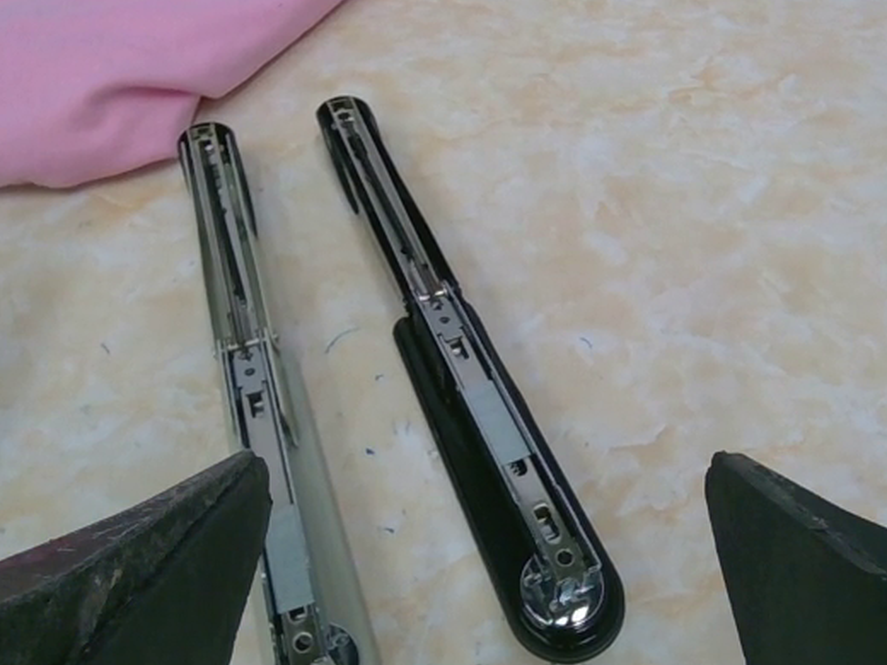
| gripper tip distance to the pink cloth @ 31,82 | 35.2 cm |
